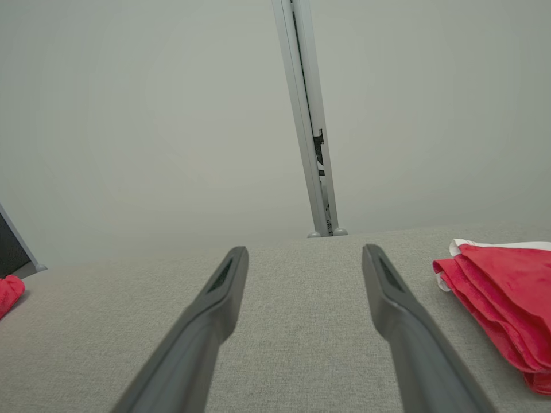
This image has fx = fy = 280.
<question>50 inches: is pixel x=366, y=35 farther than that from the camera?
Options: Yes | No</question>
<answer>No</answer>
<question>Measure how far pixel x=543, y=232 and pixel x=29, y=55 are from each other.
Options: 43.4 inches | 198.6 inches | 425.0 inches | 92.8 inches</question>
<answer>43.4 inches</answer>
<question>If I drew a straight line from pixel x=71, y=62 to pixel x=331, y=115, how long would it be?
Options: 97.4 inches | 24.6 inches | 48.9 inches | 193.8 inches</question>
<answer>24.6 inches</answer>
